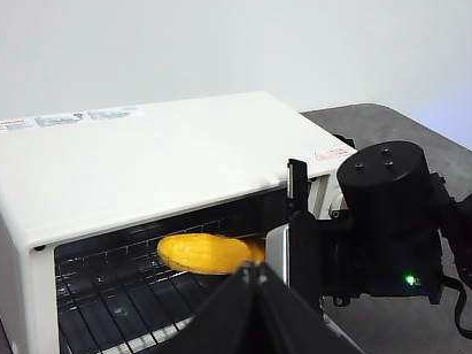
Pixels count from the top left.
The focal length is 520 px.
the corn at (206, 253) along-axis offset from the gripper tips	299 millimeters.
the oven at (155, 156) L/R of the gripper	Left.
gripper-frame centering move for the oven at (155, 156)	94 millimeters left, 85 millimeters down.
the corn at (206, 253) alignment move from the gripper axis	43 millimeters left, 154 millimeters down.
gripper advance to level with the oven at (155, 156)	358 millimeters.
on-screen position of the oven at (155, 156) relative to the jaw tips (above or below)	Above.
